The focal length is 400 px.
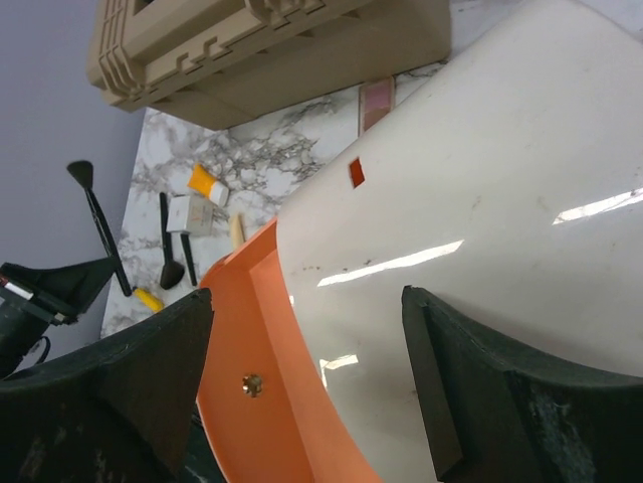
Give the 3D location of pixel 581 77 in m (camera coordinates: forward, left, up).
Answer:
(0.131, -0.087, 0.056)

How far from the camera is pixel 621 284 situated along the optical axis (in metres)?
0.119

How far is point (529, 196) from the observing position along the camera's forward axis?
133 mm

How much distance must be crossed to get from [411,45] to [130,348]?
1.353 ft

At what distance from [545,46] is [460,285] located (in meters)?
0.093

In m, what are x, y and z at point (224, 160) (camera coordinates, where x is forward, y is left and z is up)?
(0.657, 0.167, 0.140)

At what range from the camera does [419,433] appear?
0.505 feet

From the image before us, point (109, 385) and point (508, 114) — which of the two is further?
point (508, 114)

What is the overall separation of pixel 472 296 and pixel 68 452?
12.4cm

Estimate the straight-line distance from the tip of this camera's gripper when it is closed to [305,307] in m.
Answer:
0.036

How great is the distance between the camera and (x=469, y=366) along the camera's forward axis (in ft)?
0.270

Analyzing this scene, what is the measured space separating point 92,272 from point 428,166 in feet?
1.587

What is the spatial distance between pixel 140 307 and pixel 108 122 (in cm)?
41.5

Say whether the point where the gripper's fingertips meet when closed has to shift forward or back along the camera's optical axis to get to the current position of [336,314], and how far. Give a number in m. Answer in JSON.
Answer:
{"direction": "forward", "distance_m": 0.024}

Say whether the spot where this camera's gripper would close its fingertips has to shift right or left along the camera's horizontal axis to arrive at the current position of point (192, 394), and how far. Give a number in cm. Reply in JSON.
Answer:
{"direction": "left", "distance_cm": 3.6}

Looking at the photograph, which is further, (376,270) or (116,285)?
(116,285)

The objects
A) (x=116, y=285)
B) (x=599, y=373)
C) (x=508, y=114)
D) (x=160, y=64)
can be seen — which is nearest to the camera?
(x=599, y=373)

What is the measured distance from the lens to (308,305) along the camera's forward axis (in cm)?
18.3

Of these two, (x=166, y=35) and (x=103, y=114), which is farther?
(x=103, y=114)

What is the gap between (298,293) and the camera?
0.188m

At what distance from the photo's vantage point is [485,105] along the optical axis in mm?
153

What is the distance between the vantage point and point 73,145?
80.5cm

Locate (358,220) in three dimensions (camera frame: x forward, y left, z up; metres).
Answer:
(0.177, -0.015, 0.011)

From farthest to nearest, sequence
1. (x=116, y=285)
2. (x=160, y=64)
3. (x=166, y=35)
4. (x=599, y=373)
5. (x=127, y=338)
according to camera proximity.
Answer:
1. (x=116, y=285)
2. (x=160, y=64)
3. (x=166, y=35)
4. (x=127, y=338)
5. (x=599, y=373)

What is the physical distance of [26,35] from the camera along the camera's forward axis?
0.725 metres

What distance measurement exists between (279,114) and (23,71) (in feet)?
1.740

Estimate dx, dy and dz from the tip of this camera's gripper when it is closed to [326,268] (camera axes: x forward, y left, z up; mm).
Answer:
(32, -6, 9)
